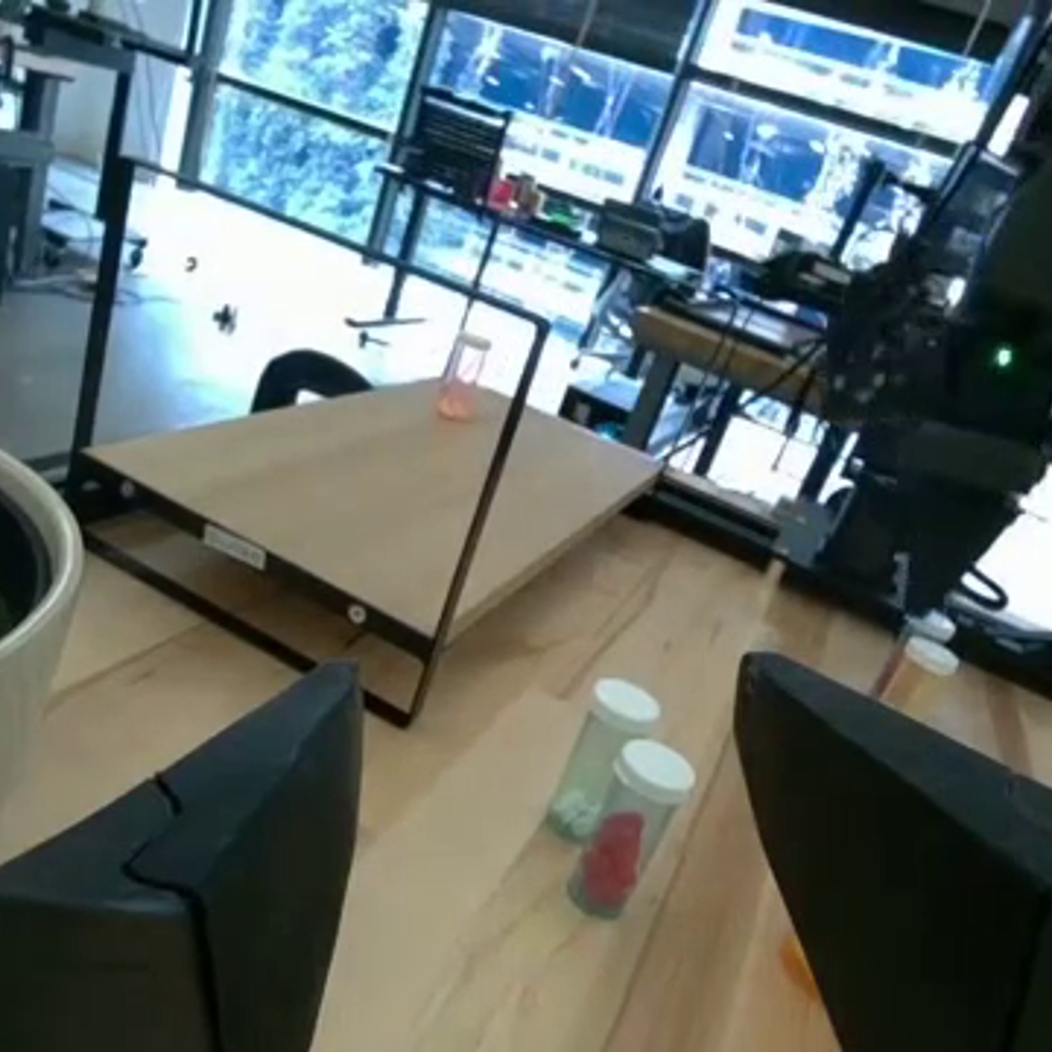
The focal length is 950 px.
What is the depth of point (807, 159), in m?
3.732
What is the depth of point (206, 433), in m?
0.514
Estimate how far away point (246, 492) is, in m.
0.462
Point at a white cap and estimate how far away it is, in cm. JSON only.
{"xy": [650, 770], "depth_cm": 32.2}
